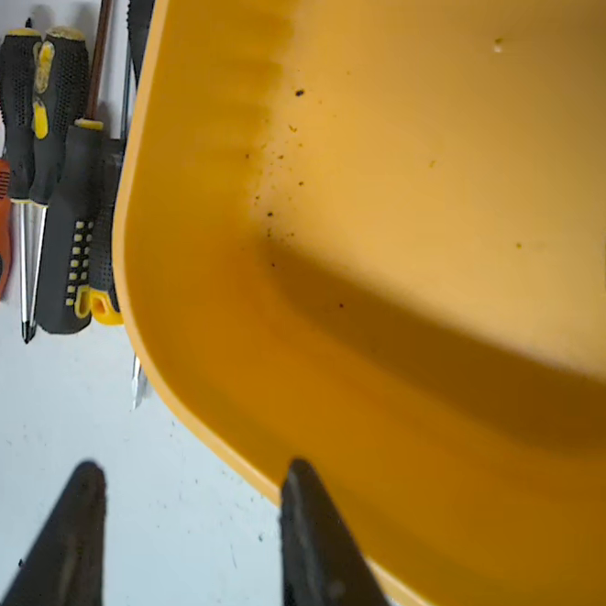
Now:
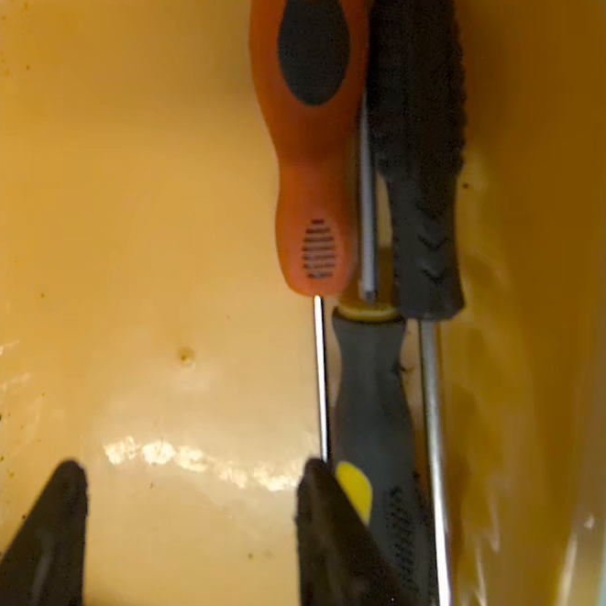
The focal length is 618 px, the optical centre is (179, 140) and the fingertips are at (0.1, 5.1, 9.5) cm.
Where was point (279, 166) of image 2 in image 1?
out of view
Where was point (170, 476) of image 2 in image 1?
[454, 157]
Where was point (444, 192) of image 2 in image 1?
out of view
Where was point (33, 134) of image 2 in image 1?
out of view
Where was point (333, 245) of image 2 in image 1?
out of view
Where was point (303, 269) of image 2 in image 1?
out of view
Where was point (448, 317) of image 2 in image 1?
out of view
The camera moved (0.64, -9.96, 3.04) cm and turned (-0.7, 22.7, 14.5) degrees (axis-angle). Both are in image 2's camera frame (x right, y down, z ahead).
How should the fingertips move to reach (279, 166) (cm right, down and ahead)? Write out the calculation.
Match in image 1: out of view, so can't triangulate
Estimated depth ≈ 14.4 cm
Right of the camera = (x − centre x) × depth ÷ focal length = (279 − 179) × 14.4 ÷ 618 = 2.3 cm
Down from the camera = (y − centre y) × depth ÷ focal length = (166 − 140) × 14.4 ÷ 618 = 0.6 cm
From the fingertips = (right, down, depth) − fingertips = (2.3, 0.6, 14.4) − (0.1, 5.1, 9.5) = (2.2, -4.5, 4.9) cm
If I closed now, would that point be between the fingertips? no
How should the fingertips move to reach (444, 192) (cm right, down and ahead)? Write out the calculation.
Match in image 1: out of view, so can't triangulate
Estimated depth ≈ 13.3 cm
Right of the camera = (x − centre x) × depth ÷ focal length = (444 − 179) × 13.3 ÷ 618 = 5.7 cm
Down from the camera = (y − centre y) × depth ÷ focal length = (192 − 140) × 13.3 ÷ 618 = 1.1 cm
From the fingertips = (right, down, depth) − fingertips = (5.7, 1.1, 13.3) − (0.1, 5.1, 9.5) = (5.6, -4.0, 3.8) cm
If I closed now, would that point be between the fingertips? no
